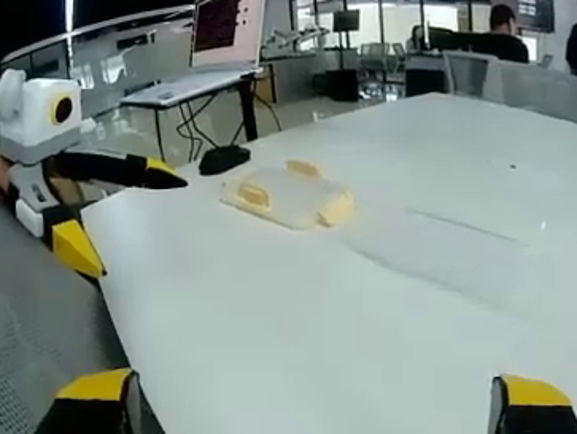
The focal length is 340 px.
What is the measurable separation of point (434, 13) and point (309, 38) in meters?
2.091

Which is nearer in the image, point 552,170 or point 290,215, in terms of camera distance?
point 290,215

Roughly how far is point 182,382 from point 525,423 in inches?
8.77

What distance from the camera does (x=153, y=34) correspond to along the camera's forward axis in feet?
14.531

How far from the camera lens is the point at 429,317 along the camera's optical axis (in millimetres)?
240

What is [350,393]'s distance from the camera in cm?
19.6

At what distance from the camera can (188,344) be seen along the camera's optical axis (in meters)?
0.251

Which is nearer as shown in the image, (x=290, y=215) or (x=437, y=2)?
(x=290, y=215)

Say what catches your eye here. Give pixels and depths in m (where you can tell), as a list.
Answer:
- clear container [450, 247]
- laptop [215, 32]: 0.801 m
- lid [283, 196]: 0.431 m

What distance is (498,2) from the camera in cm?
194.3

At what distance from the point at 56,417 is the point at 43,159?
0.824ft

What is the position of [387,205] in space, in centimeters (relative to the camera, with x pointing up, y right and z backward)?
(1.4, 12.2, -40.4)

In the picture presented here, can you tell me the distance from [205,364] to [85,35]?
5767 mm

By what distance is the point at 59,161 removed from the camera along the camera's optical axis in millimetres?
266

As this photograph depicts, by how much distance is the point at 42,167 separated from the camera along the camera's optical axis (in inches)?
9.15

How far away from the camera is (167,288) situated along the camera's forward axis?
0.317 metres

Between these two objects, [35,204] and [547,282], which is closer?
[35,204]

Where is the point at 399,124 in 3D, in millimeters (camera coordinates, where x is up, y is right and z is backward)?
(218, 260, -737)
